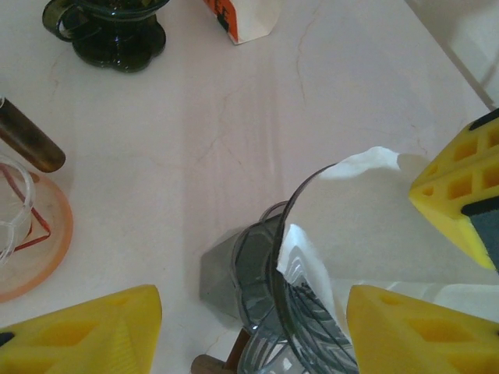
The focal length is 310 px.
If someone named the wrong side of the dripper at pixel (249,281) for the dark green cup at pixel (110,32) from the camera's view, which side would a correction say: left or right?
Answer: left
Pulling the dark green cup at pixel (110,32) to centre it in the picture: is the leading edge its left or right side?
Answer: right
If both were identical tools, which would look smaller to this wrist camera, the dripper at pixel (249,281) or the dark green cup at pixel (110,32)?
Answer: the dark green cup
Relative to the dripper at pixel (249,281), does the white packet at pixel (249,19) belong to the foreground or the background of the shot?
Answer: the background
